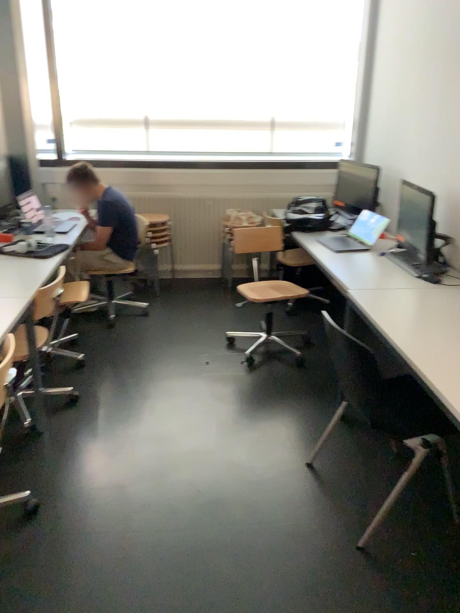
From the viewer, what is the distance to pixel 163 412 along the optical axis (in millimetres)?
2818

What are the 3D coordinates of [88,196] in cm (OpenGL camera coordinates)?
(-102, 75, -369)

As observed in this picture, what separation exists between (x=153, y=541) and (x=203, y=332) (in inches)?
77.3

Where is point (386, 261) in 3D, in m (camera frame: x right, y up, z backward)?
(0.95, 0.23, -3.08)

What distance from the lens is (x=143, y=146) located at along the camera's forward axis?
490 cm

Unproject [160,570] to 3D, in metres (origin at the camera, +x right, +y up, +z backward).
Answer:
(-0.25, -0.98, -1.85)

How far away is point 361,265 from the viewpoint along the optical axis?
2979 mm

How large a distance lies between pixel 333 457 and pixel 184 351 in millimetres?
1387

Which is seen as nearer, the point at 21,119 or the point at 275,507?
the point at 275,507

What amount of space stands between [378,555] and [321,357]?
65.0 inches

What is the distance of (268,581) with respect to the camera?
1815 millimetres

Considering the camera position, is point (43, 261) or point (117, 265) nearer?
point (43, 261)

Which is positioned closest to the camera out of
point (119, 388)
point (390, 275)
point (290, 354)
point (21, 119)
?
point (390, 275)

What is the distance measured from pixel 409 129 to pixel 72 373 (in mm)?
2740

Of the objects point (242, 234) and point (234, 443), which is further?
point (242, 234)

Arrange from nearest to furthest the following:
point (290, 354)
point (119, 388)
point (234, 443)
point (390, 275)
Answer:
point (234, 443)
point (390, 275)
point (119, 388)
point (290, 354)

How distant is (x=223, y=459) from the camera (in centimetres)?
244

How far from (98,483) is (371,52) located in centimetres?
390

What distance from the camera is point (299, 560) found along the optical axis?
1899 millimetres

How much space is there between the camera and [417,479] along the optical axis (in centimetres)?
225

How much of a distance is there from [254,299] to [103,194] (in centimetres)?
139

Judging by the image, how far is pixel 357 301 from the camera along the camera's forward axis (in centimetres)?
242

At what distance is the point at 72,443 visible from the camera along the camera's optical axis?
2.54 meters
